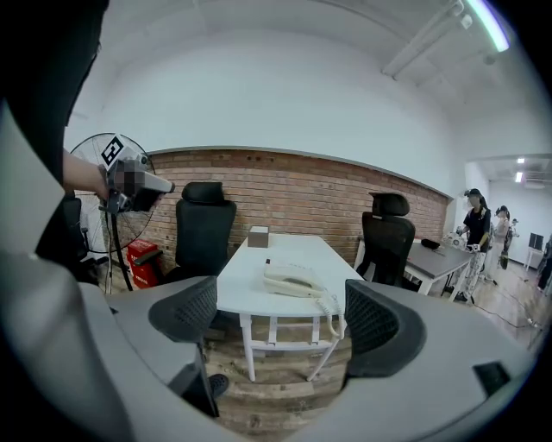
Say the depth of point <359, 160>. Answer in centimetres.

96.9

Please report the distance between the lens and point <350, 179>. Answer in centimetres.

112.4

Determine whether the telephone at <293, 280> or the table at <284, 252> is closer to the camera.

telephone

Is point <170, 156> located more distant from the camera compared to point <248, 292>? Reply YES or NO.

YES

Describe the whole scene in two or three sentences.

A white table holding a telephone and a small box stands in front of a low brick-patterned wall, with black high-backed chairs on either side. On the left, a hand holds a device with a black-and-white marker near a large fan and a red object on the floor. On the right there is a grey table, and people are standing farther back in the room.

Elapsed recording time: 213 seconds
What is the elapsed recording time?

The elapsed recording time is 213 seconds.

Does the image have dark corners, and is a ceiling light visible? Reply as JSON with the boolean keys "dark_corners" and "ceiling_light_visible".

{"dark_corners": true, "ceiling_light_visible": true}

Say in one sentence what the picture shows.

A wide-angle view of an office-like room shows a white table with a corded telephone on it, black chairs, and a brick-patterned wall behind.

